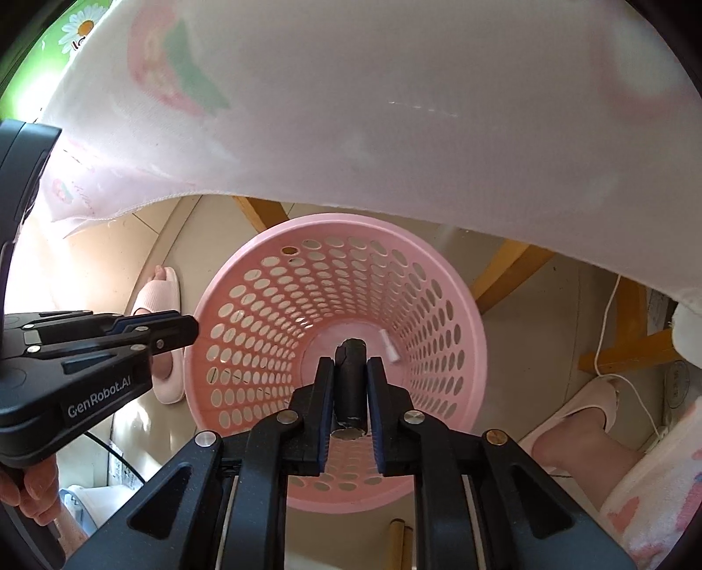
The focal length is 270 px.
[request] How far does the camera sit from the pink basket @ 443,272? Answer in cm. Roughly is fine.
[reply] 20 cm
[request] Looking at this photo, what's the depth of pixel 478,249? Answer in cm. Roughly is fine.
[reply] 44 cm
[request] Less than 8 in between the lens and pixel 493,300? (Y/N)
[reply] N
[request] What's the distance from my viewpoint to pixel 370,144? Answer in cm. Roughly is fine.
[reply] 4 cm
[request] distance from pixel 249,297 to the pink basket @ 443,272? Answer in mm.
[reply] 186 mm
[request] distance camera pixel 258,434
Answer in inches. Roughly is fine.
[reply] 3 in
